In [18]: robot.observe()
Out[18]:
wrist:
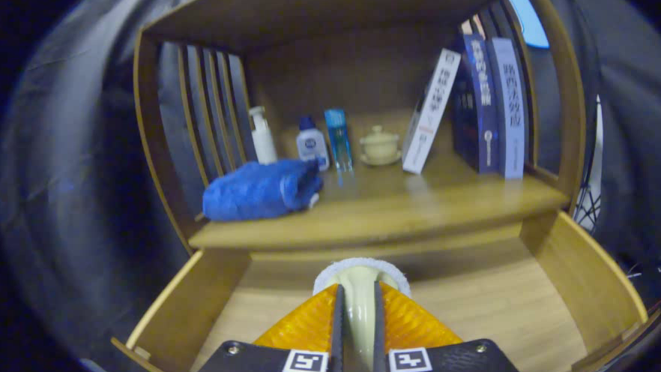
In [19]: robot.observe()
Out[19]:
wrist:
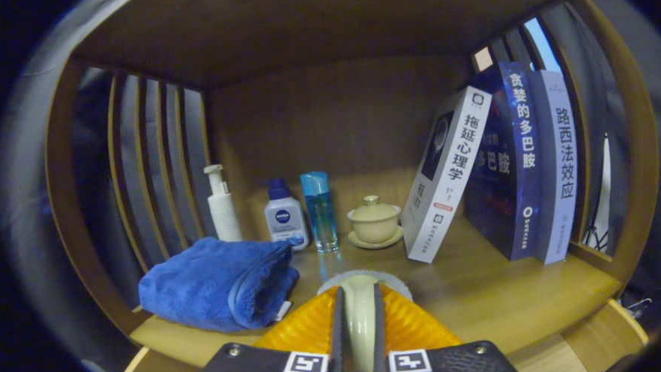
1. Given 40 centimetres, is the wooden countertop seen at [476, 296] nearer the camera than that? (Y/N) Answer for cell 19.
Y
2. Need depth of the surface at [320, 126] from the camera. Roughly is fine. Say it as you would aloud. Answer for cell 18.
fifty-five centimetres
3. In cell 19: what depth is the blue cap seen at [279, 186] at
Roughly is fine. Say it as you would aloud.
thirty-seven centimetres
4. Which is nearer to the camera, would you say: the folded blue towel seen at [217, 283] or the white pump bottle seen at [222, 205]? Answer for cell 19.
the folded blue towel
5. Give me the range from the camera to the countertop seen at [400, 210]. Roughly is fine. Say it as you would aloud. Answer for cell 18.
twenty-nine centimetres
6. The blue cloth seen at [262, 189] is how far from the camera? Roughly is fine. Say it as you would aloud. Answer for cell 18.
thirty-two centimetres
